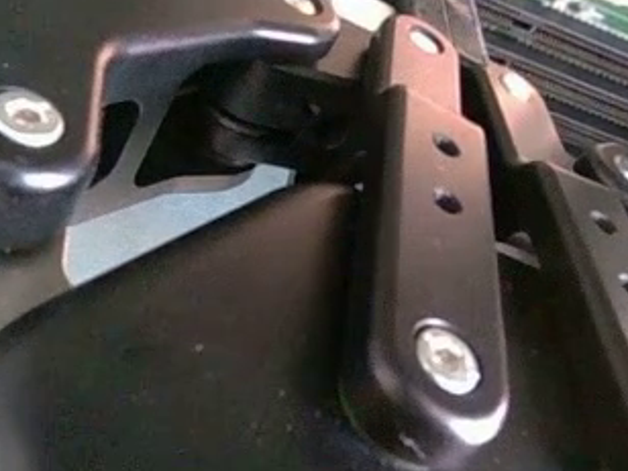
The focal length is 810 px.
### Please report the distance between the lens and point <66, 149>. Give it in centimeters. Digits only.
7.7

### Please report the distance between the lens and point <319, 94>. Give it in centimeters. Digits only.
11.4

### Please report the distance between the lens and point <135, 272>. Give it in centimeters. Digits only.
7.3

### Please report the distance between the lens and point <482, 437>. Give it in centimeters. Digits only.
7.0

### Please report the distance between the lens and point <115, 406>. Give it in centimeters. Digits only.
6.2

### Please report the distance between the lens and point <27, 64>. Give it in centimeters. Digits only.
8.3

